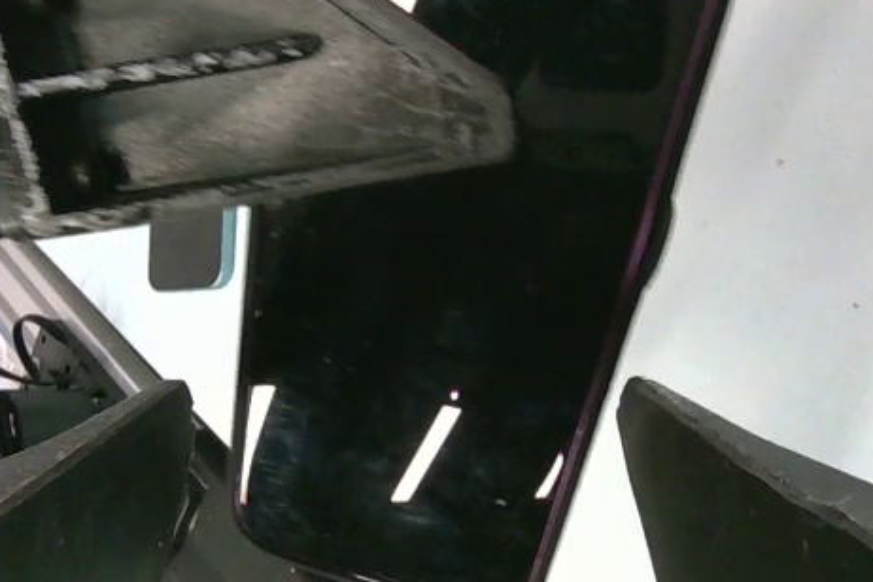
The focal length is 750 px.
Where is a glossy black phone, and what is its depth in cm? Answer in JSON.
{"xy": [437, 320], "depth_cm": 14.6}
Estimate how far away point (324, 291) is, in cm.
15.0
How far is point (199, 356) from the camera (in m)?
0.426
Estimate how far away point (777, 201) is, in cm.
24.7
